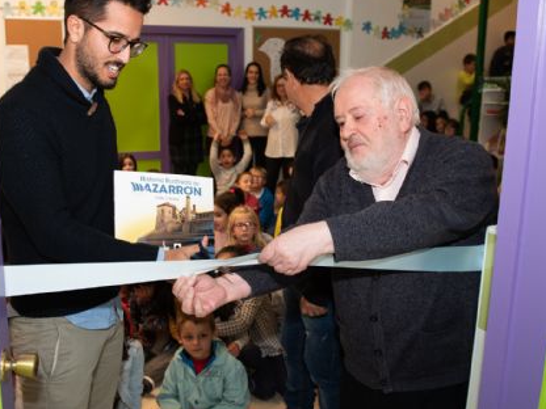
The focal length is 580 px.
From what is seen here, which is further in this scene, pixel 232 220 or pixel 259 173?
pixel 259 173

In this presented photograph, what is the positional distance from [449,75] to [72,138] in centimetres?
857

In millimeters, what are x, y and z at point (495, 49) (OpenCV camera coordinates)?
(3266, -2294, 8810)

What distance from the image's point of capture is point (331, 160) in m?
2.42

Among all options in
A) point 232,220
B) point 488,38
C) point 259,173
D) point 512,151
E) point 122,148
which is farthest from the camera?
point 488,38

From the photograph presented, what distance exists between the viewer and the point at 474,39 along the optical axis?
31.1 ft

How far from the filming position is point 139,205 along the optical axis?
5.90ft

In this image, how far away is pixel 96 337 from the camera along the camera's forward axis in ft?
6.09

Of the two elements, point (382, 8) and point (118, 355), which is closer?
point (118, 355)

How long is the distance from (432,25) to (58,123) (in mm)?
8547

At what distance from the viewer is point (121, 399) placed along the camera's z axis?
3032 millimetres

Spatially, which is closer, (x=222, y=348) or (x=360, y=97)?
(x=360, y=97)

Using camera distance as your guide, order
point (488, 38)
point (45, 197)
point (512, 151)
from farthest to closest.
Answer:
point (488, 38) > point (45, 197) > point (512, 151)

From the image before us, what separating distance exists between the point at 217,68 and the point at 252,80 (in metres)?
0.50

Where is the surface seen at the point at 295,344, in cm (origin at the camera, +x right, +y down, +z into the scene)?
(12, 76, 319)

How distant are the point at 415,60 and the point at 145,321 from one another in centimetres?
674

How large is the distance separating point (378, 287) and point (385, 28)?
782 centimetres

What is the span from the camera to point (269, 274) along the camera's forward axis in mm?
1814

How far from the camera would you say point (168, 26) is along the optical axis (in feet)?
24.5

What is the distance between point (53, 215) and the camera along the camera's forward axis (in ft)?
5.36

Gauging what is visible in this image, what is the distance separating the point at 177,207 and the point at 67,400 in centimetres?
69

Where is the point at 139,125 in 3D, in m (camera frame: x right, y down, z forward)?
(-1.77, -1.05, 7.63)

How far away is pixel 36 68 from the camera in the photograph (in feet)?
5.76
